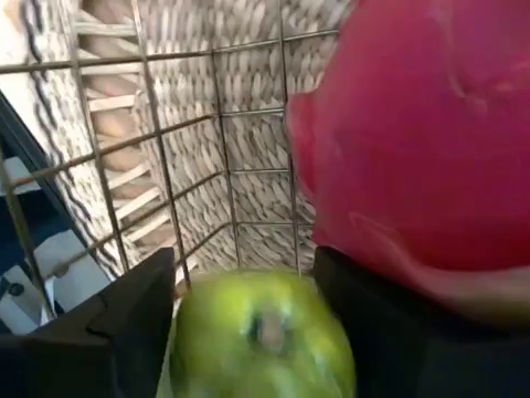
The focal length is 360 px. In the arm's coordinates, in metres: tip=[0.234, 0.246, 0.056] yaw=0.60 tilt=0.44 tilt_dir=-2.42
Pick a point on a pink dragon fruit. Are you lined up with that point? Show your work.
Pink dragon fruit: at (420, 144)
Where the gripper would land: (251, 260)
Offset right in the picture ~ 0.036 m
Offset up in the picture ~ 0.044 m
Picture right, in the arm's axes = (cos(yaw), sin(yaw)) = (cos(0.60), sin(0.60)) = (0.825, 0.565)
Picture up, in the arm's axes = (-sin(yaw), cos(yaw)) = (-0.565, 0.825)
Move = offset right * picture right + offset up * picture up = 0.036 * (0.825, 0.565) + 0.044 * (-0.565, 0.825) = (0.005, 0.057) m
New position = tip + move = (0.234, 0.246) + (0.005, 0.057) = (0.239, 0.303) m
Distance to move = sqrt(0.005**2 + 0.057**2) = 0.057 m
Lined up (within 0.02 m)? 0.057 >= 0.02, so no
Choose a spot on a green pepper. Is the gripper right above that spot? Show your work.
Green pepper: at (260, 331)
Where the gripper would land: (251, 260)
Offset right in the picture ~ 0.015 m
Offset up in the picture ~ 0.007 m, after correcting for the viewing angle (in raw pixels, the point is below the landing spot)
Picture right, in the arm's axes = (cos(yaw), sin(yaw)) = (cos(0.60), sin(0.60)) = (0.825, 0.565)
Picture up, in the arm's axes = (-sin(yaw), cos(yaw)) = (-0.565, 0.825)
Move = offset right * picture right + offset up * picture up = 0.015 * (0.825, 0.565) + 0.007 * (-0.565, 0.825) = (0.008, 0.014) m
New position = tip + move = (0.234, 0.246) + (0.008, 0.014) = (0.242, 0.260) m
Distance to move = sqrt(0.008**2 + 0.014**2) = 0.016 m
Lined up (within 0.02 m)? 0.016 < 0.02, so yes
